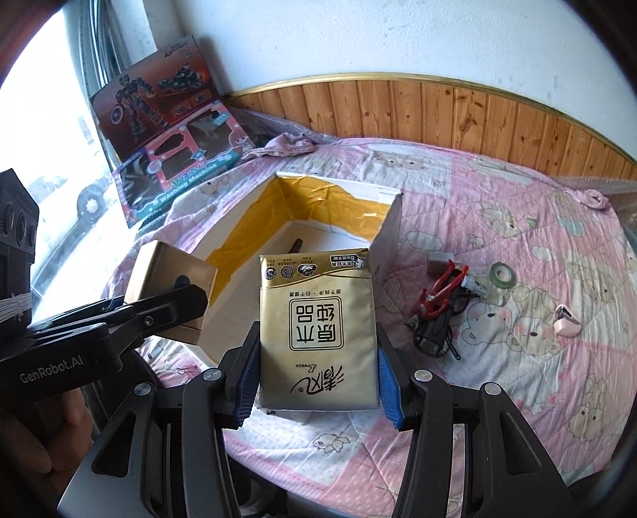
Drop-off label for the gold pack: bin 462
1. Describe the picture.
A black gripper holds a gold pack in front of an open white box on a pink cartoon-print quilt, with toy boxes and small items around it.
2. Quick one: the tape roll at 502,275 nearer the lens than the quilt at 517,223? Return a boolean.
true
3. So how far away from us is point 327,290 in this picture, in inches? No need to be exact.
4 inches.
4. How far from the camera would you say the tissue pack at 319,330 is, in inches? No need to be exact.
It's about 4 inches away.
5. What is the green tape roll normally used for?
sticking things together
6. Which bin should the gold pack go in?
bin 462
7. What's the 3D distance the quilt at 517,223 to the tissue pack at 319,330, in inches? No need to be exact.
~21 inches
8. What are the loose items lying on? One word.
quilt
